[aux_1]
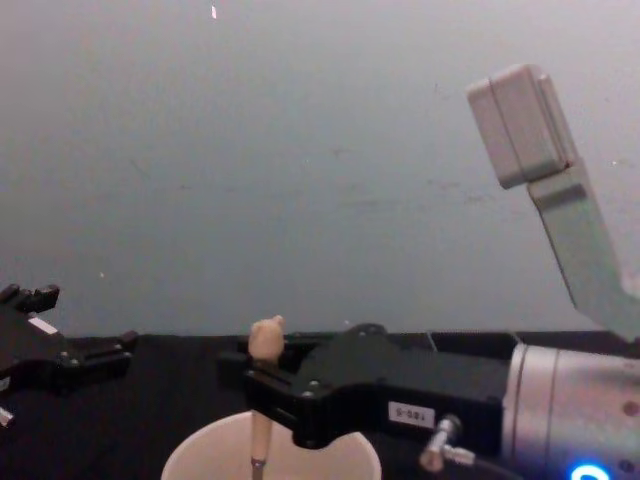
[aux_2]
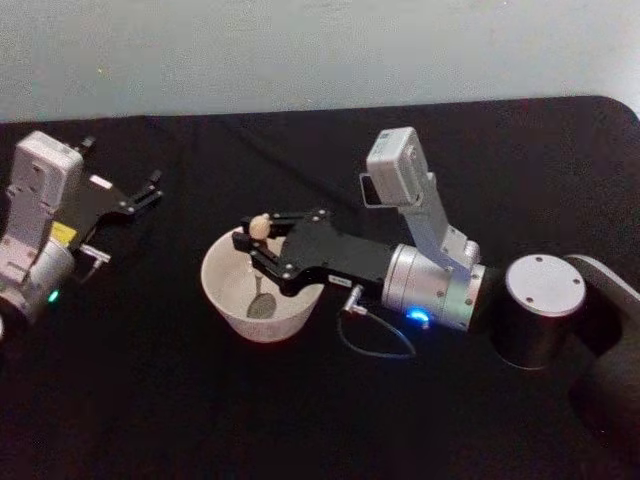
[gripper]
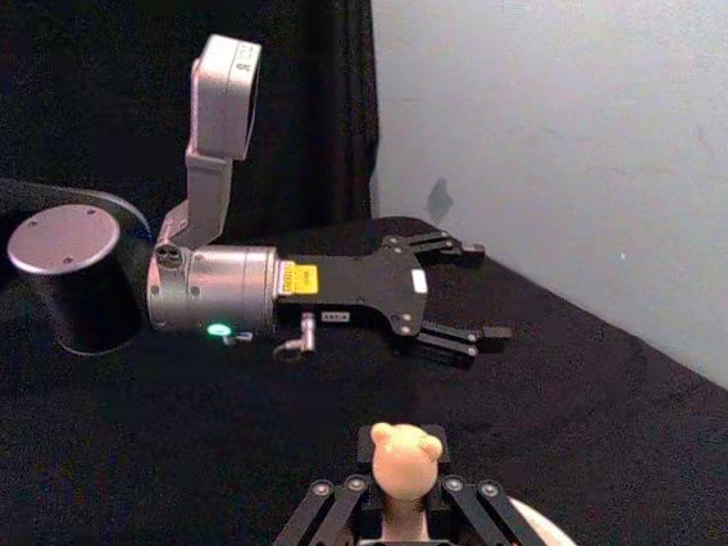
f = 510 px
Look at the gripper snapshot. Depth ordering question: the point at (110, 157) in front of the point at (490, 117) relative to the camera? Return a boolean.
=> False
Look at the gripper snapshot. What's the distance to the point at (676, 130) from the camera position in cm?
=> 44 cm
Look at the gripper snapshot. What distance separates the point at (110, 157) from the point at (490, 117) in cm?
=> 58 cm
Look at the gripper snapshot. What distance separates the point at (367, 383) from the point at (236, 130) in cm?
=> 28 cm
